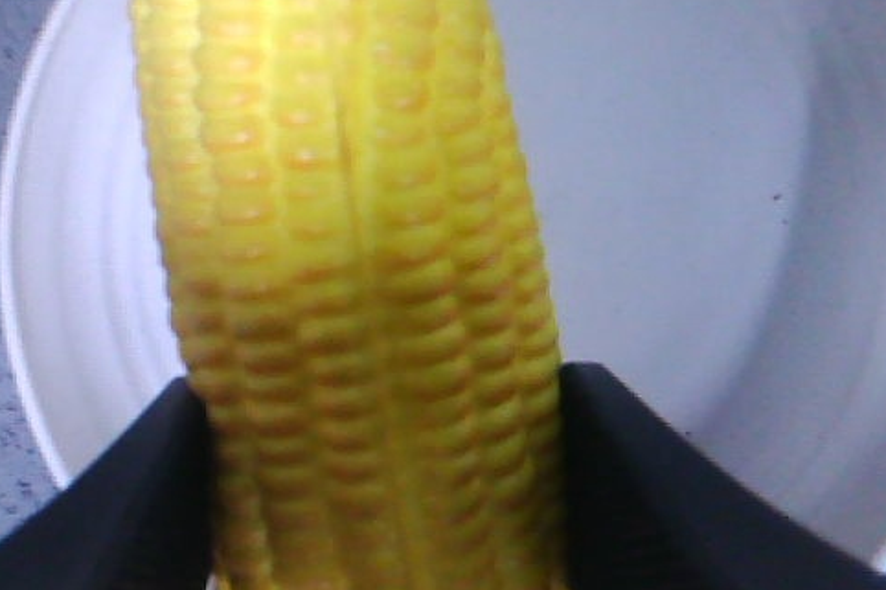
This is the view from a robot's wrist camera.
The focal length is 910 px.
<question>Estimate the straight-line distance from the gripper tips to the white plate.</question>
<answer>9.9 cm</answer>
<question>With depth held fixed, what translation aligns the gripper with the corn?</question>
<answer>left 0.4 cm, up 3.6 cm</answer>
